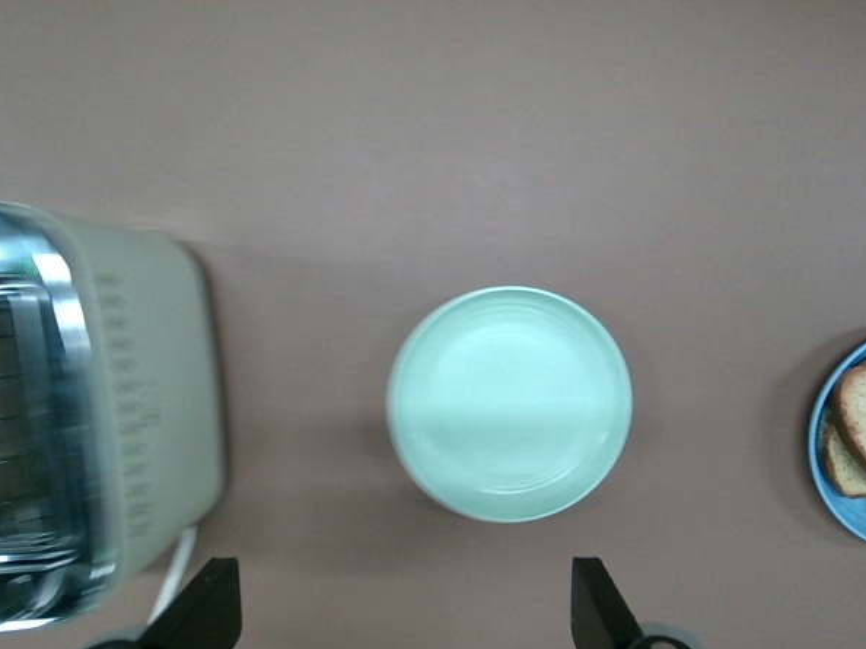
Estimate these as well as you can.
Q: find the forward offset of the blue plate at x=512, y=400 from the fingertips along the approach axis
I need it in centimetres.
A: 32.3 cm ahead.
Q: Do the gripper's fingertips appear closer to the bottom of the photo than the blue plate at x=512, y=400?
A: Yes.
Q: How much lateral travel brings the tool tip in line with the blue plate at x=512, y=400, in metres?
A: Probably 0.069 m right.
